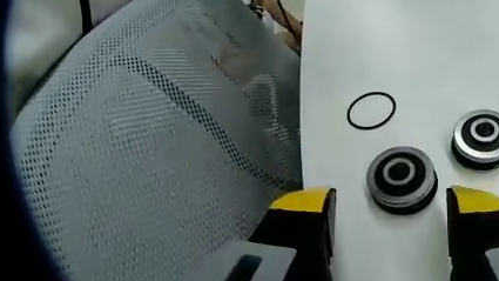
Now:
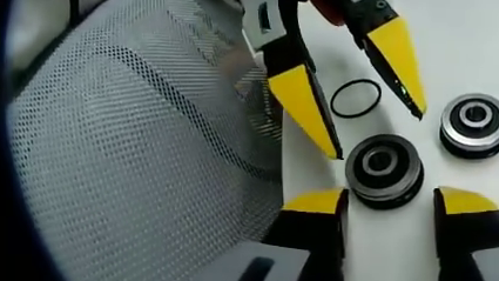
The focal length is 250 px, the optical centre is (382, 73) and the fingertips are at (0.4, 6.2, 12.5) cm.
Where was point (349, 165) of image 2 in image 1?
[370, 174]
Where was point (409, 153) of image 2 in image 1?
[424, 164]
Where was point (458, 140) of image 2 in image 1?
[468, 153]
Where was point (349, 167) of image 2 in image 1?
[370, 177]
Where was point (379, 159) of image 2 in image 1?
[398, 169]
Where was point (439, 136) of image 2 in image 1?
[451, 149]
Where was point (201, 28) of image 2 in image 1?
[212, 31]
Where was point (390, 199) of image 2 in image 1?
[409, 205]
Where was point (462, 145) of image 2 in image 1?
[472, 157]
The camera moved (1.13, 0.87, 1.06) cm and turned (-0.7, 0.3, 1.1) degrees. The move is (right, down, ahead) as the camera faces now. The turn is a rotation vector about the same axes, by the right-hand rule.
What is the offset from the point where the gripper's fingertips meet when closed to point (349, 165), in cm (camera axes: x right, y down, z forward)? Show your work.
In image 1: (370, 174)
Lens distortion: small
Corrected for the turn = (370, 174) rotated by (0.7, -0.3, -1.1) degrees = (371, 171)
Parallax in x = 371 - 349 = 22 px
Pixels from centre = 371 - 382 = -11 px
Depth = (focal length * move right - pixels from centre * move ahead) / parallax = (250 * 1.13 - (-11) * 1.06) / 22 = (282.5 - (-11.66)) / 22 = 294.16 / 22 = 13.4 cm
Right of the camera ≈ -1.9 cm
Down from the camera ≈ 5.2 cm
From the fingertips = (right, down, depth) - fingertips = (-1.9, 5.2, 13.4) - (0.4, 6.2, 12.5) = (-2.3, -1.0, 0.9) cm
Between the fingers? maybe
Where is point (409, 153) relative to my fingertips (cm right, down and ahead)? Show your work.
In image 1: (424, 164)
Lens distortion: too large to triangulate
Estimated depth ≈ 13.2 cm
Right of the camera ≈ 1.4 cm
Down from the camera ≈ 4.4 cm
From the fingertips = (right, down, depth) - fingertips = (1.4, 4.4, 13.2) - (0.4, 6.2, 12.5) = (1.0, -1.8, 0.7) cm
Between the fingers? maybe
